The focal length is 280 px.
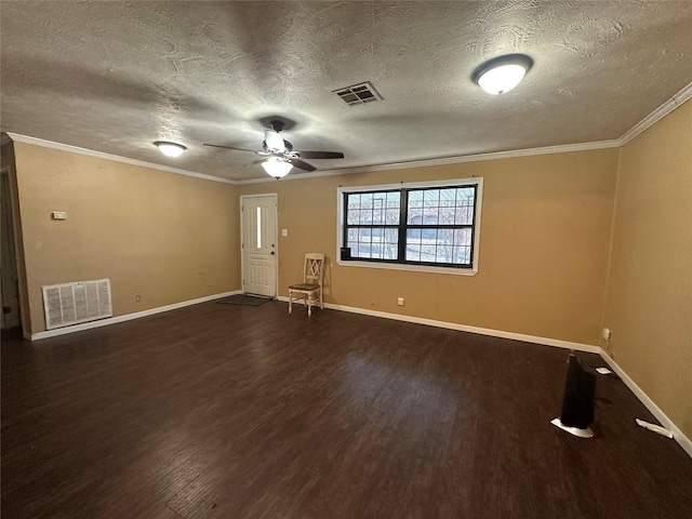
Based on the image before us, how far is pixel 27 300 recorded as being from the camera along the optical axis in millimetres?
3455

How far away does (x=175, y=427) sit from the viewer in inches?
79.6

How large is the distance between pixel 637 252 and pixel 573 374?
1.56m

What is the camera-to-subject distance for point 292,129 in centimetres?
290

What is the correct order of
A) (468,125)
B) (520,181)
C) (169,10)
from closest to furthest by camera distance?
(169,10)
(468,125)
(520,181)

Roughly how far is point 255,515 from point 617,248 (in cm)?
406

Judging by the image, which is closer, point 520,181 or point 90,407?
point 90,407

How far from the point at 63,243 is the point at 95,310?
1.01m

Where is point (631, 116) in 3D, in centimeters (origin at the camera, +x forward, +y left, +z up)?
(248, -255, 128)

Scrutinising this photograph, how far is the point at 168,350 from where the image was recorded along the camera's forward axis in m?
3.27

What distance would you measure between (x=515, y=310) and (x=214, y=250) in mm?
5423

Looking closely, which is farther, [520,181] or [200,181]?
[200,181]

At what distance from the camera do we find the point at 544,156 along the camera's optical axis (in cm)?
348

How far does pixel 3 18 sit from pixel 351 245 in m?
4.17

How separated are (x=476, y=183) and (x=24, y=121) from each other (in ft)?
17.0

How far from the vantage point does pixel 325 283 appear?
5172 mm

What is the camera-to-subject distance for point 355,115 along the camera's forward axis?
2.54 metres

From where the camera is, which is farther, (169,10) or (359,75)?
(359,75)

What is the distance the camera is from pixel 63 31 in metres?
1.51

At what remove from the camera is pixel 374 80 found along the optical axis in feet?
6.38

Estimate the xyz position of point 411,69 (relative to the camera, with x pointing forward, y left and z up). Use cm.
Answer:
(181, -43, 124)

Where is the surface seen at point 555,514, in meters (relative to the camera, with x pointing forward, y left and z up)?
(1.43, -1.08, -1.31)

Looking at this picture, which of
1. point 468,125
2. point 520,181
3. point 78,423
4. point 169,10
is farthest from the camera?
point 520,181
